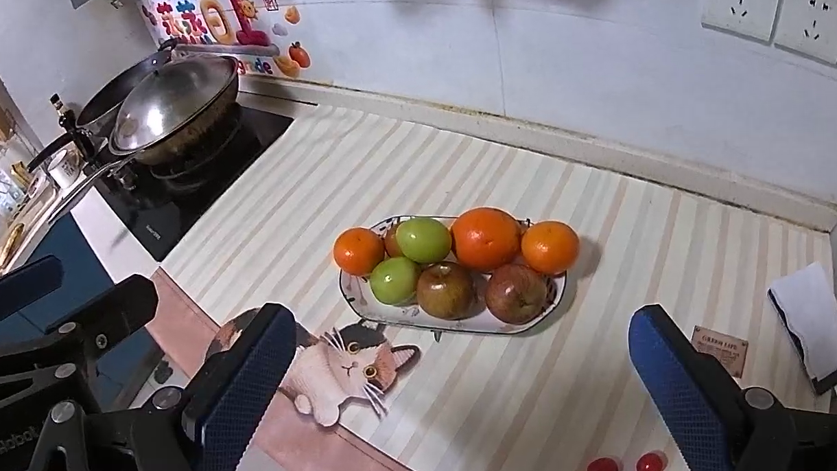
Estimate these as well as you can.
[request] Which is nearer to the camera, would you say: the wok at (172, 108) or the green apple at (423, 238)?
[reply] the green apple
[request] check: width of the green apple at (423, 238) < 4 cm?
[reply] no
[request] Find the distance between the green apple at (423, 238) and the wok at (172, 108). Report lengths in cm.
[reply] 55.1 cm
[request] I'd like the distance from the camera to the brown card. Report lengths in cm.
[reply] 39.2 cm
